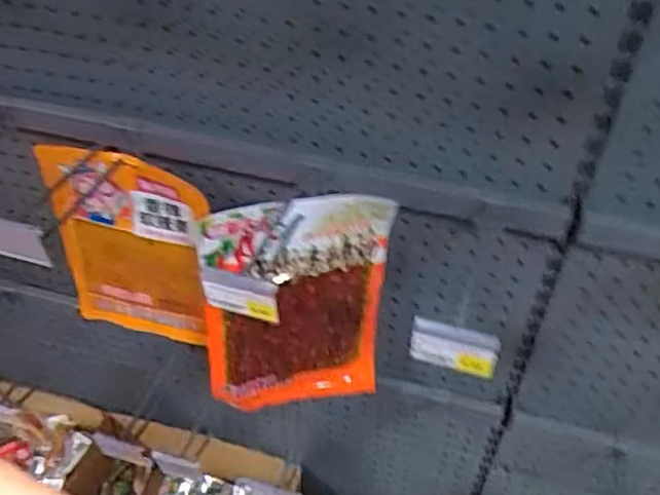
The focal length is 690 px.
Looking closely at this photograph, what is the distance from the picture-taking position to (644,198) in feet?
2.056

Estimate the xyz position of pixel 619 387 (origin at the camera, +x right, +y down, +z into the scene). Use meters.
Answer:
(0.332, 0.161, 0.797)

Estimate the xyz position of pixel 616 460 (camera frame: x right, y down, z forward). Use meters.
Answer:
(0.350, 0.261, 0.850)

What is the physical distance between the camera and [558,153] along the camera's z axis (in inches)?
24.59

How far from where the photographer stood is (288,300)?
0.718 metres

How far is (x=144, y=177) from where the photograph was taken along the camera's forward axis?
714mm

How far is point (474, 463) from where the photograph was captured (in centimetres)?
98.6

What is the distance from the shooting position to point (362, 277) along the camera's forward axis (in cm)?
72.6

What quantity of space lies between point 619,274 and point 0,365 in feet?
3.135

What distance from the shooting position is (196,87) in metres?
0.674

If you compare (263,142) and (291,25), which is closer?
(291,25)

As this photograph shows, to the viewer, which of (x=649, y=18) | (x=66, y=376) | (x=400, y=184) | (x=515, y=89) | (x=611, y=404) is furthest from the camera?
(x=66, y=376)

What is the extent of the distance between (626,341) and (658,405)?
0.366 feet

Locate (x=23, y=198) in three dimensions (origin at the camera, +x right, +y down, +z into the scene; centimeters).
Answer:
(-38.3, -6.1, 86.6)

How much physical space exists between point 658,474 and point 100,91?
2.615ft

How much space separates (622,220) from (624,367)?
0.213 meters

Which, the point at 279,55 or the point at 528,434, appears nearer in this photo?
the point at 279,55

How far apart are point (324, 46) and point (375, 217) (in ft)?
0.577

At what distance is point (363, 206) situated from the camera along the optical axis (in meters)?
0.676

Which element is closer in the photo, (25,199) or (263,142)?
(263,142)

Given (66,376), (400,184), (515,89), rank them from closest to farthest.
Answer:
1. (515,89)
2. (400,184)
3. (66,376)

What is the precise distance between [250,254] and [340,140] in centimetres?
14.1

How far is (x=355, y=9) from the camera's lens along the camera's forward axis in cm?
58.1
